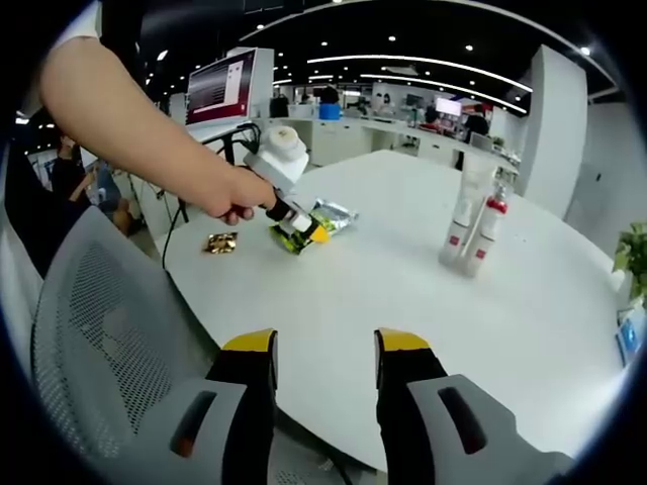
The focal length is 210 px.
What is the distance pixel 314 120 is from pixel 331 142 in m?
0.421

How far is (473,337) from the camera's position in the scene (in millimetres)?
212

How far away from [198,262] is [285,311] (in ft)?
0.601

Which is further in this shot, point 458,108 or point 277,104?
point 458,108

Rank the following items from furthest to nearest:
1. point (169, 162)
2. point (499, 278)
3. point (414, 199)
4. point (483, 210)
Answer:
point (414, 199), point (499, 278), point (483, 210), point (169, 162)

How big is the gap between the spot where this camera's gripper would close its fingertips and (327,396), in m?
0.109

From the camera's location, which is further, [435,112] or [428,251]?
[435,112]

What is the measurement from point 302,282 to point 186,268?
200mm

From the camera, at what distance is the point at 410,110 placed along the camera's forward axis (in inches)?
176.98

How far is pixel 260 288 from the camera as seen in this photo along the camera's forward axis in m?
0.284

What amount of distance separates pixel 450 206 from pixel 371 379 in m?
0.529

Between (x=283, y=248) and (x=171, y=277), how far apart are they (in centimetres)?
20.5

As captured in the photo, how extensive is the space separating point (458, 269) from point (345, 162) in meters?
0.640

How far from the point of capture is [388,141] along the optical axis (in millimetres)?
3323

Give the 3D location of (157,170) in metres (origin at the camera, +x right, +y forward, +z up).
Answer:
(-0.164, 0.153, 0.067)

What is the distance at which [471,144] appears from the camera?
2824 mm

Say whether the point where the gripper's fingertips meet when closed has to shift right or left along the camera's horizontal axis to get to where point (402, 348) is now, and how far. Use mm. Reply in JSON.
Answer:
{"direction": "right", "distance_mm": 24}

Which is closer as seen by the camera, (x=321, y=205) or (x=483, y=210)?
(x=483, y=210)

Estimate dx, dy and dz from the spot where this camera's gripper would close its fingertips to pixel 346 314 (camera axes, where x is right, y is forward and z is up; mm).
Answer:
(15, 128, -40)

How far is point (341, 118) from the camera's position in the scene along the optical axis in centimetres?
305.7

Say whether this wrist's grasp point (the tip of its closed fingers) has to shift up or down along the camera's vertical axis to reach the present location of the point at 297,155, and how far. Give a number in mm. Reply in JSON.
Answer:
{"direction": "up", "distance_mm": 159}

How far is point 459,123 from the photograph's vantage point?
11.831 feet

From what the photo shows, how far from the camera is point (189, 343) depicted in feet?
0.658

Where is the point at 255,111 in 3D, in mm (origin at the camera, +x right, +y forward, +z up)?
(-1416, 3611, 2569)

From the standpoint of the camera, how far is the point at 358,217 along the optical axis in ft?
1.479

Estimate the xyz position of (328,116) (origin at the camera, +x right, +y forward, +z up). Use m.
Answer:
(0.039, 2.770, 1.784)

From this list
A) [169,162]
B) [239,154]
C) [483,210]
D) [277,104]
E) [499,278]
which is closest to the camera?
[169,162]
